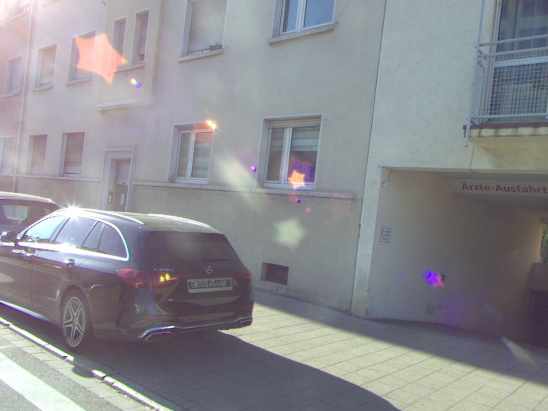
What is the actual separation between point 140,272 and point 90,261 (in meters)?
0.87

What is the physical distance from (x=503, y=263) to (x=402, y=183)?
6.72 metres

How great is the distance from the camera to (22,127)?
1959 centimetres

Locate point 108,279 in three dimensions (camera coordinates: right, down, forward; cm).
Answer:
(-160, 71, 483)

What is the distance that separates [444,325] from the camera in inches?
378

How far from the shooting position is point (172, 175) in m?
12.5

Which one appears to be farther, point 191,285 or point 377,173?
point 377,173

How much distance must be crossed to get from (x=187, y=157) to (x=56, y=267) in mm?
7052

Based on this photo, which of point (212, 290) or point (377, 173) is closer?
point (212, 290)

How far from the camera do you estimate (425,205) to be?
9.12 metres

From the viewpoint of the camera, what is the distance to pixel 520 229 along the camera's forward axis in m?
14.0

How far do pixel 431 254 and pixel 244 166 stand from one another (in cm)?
448

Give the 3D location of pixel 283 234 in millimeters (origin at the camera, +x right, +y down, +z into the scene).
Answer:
(216, 571, 9411)

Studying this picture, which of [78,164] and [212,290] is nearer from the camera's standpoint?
[212,290]

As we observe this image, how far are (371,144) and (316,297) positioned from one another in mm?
2927

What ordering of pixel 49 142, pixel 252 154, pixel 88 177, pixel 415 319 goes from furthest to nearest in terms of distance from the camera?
pixel 49 142, pixel 88 177, pixel 252 154, pixel 415 319

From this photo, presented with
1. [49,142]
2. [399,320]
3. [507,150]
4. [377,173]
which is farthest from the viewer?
[49,142]

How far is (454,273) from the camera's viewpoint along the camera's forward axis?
10431mm

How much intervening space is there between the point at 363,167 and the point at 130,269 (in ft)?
15.6

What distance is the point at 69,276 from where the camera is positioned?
5196 millimetres

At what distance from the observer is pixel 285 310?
25.9ft

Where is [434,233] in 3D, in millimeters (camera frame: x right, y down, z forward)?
(3428, 557, 9511)

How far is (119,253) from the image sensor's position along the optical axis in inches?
197
